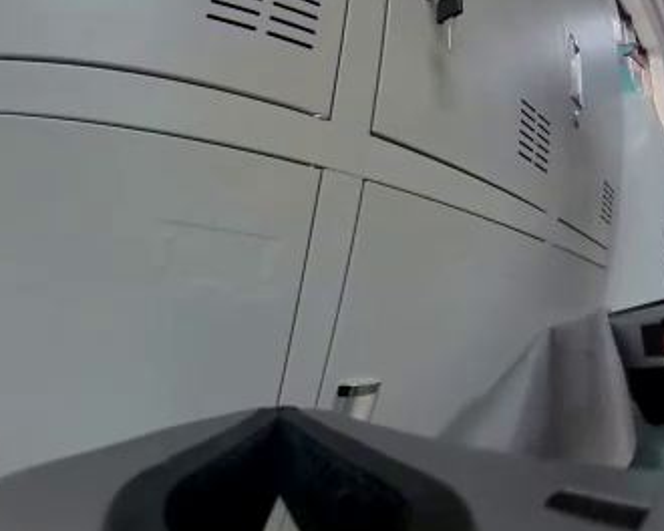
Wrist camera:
Question: From where the camera sits, does pixel column 407, row 306 lie nearer than pixel column 294, row 13?
Answer: No.

Question: Estimate the distance between the camera and pixel column 212, row 135. Answer in centimetres. Roughly is fine. Leave out the unit.
Answer: 15

Question: So how far is pixel column 212, row 135 from pixel column 294, row 13, in centimetres? Roughly is fine. Leave out the unit.
Answer: 10

Question: Report the depth difference of pixel column 341, row 332 with respect to pixel column 234, row 35. Answer in centimetres. Roughly is fine. Leave out the unit.
Answer: 7

